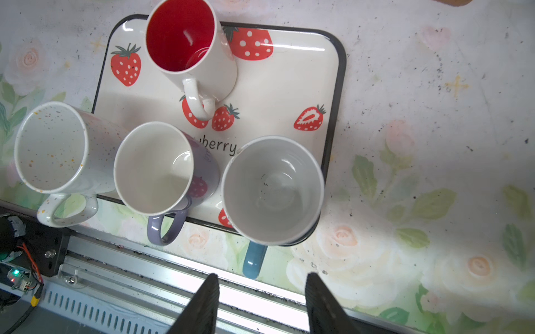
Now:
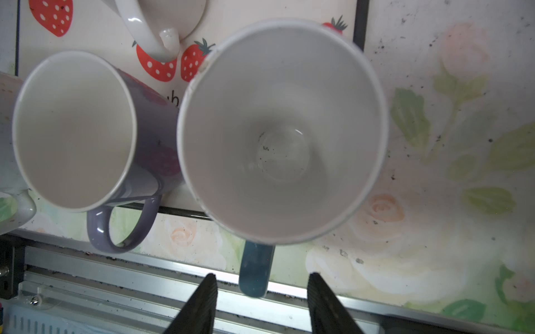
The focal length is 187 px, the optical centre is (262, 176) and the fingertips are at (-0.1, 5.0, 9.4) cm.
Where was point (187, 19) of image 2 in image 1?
[222, 91]
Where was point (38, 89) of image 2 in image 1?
[134, 138]
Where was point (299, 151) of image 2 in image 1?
[288, 189]
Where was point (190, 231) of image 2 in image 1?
[203, 237]
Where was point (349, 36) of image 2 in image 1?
[326, 118]
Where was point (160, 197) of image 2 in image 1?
[188, 210]
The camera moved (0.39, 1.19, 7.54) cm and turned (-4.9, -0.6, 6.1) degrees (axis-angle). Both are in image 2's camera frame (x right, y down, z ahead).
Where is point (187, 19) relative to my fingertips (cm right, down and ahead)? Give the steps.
Match in image 1: (222, 91)
Lens distortion: small
With the camera's turn undone = (222, 91) rotated by (4.9, 0.6, -6.1) degrees = (212, 76)
Disparity in y = 76 - 19 = 57 px
Pixels from centre = 76 - 176 = -100 px
Depth = (focal length * move down - pixels from centre * move ahead) / disparity = (187 * 1.19 - (-100) * 7.54) / 57 = (222.53 - (-754)) / 57 = 976.53 / 57 = 17.1 cm
Right of the camera ~ -6.8 cm
Down from the camera ~ -13.5 cm
Offset = (right, down, depth) - fingertips = (-6.8, -13.5, 17.1) - (-0.1, 5.0, 9.4) = (-6.7, -18.5, 7.7) cm
Would the fingertips close on that exact spot? no
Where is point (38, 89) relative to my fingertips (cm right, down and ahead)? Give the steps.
Match in image 1: (134, 138)
Lens distortion: small
With the camera's turn undone = (134, 138) rotated by (4.9, 0.6, -6.1) degrees = (130, 135)
Disparity in x = 130 - 38 = 92 px
Pixels from centre = 130 - 262 = -132 px
Depth = (focal length * move right - pixels from centre * move ahead) / disparity = (187 * 0.39 - (-132) * 7.54) / 92 = (72.93 - (-995.28)) / 92 = 1068.21 / 92 = 11.6 cm
Right of the camera ~ -13.8 cm
Down from the camera ~ -5.1 cm
Offset = (right, down, depth) - fingertips = (-13.8, -5.1, 11.6) - (-0.1, 5.0, 9.4) = (-13.7, -10.1, 2.2) cm
Would the fingertips close on that exact spot? no
